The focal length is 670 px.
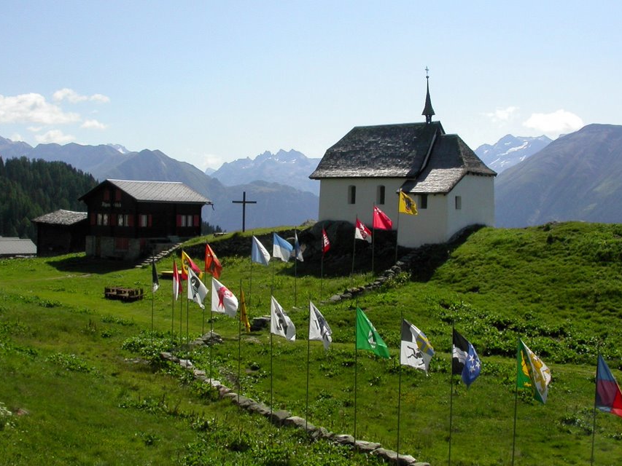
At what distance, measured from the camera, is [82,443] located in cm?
1650

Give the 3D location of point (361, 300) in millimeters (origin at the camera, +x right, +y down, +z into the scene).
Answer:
(2678, 3593, 35745)

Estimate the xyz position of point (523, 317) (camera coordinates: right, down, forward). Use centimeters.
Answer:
(1007, 403, 3201)

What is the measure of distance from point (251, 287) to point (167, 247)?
1944 cm

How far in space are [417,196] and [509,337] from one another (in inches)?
694

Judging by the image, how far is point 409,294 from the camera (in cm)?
3601

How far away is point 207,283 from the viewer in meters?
42.0

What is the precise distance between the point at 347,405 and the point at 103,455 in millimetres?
8679

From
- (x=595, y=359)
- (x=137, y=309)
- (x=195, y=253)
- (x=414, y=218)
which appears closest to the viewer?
(x=595, y=359)

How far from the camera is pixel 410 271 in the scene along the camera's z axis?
134 ft

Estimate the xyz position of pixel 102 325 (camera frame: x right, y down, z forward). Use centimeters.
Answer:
(-991, 442, 3166)

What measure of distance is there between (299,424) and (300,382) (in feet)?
15.4

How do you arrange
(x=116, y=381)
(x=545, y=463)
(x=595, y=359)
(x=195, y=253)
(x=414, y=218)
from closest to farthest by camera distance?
(x=545, y=463), (x=116, y=381), (x=595, y=359), (x=414, y=218), (x=195, y=253)

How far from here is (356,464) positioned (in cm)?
1701

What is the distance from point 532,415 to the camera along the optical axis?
68.8 ft

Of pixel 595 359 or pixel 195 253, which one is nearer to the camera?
pixel 595 359

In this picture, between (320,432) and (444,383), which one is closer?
(320,432)

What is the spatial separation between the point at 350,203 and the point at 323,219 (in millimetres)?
2918

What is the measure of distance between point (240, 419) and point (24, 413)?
249 inches

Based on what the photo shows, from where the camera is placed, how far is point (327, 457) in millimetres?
17324

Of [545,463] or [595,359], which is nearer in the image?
[545,463]

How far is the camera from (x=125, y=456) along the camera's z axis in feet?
53.5

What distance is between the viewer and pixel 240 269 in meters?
49.1
